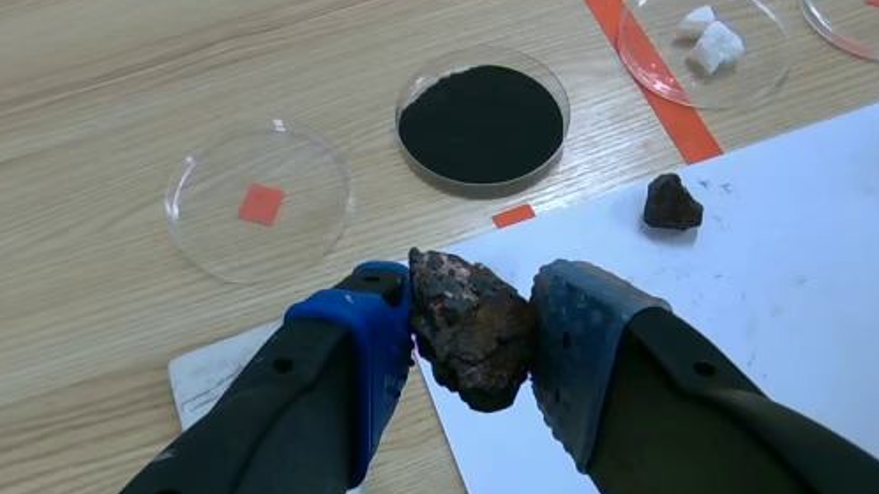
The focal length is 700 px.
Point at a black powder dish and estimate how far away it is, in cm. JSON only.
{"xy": [480, 129], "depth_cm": 35.7}
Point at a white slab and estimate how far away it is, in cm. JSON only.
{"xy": [202, 376], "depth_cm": 30.1}
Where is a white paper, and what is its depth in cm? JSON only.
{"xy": [825, 272], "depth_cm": 31.5}
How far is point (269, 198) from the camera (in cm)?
35.0
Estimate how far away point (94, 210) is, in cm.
35.4
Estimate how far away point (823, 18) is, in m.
0.379
